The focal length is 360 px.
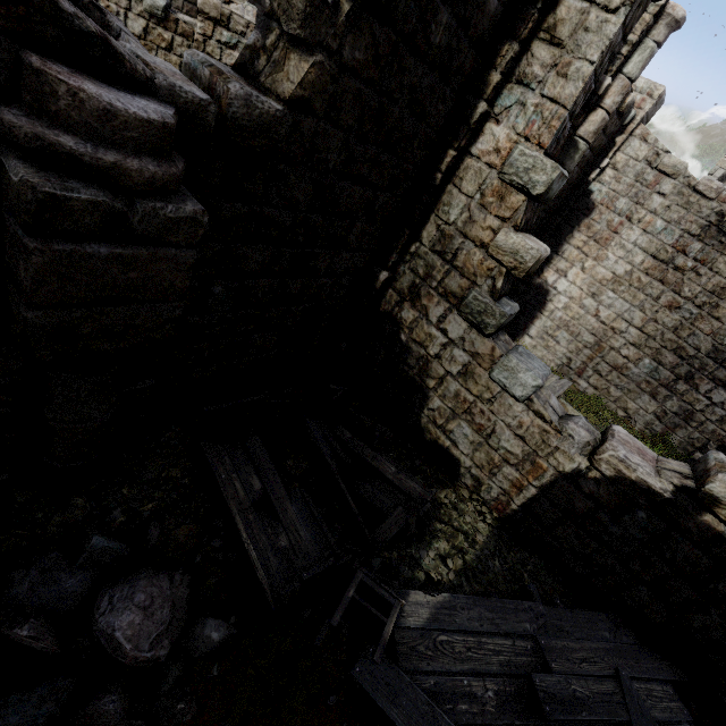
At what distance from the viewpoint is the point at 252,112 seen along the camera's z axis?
2998mm

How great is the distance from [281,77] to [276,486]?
4.31 meters

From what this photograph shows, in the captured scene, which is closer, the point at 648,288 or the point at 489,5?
the point at 489,5

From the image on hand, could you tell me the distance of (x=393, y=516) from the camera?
4953mm

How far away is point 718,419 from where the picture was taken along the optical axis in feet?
37.3

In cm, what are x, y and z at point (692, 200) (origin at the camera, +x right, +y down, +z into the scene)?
(967, -478, 1066)

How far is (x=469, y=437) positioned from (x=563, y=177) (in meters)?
4.18

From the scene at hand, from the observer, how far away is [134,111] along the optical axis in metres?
2.00

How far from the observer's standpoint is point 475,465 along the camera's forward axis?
6.30 meters

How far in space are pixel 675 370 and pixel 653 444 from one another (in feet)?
8.12

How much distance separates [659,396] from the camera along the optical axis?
1207 cm

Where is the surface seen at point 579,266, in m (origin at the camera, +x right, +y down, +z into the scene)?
(7.50, -3.37, 12.60)

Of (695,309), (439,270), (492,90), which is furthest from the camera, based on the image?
(695,309)

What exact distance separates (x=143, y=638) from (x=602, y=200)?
15.1 metres

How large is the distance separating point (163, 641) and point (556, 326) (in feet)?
46.3

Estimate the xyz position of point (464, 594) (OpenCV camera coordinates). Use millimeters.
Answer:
(1347, 3078, 4816)

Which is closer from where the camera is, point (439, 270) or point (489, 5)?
point (489, 5)

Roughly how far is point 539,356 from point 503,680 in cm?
1194

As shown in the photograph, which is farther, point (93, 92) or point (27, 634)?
point (27, 634)

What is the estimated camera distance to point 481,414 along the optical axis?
6.05 metres

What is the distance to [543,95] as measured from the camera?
15.4 feet

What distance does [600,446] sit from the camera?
5.18 meters

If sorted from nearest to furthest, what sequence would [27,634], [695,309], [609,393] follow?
[27,634], [695,309], [609,393]
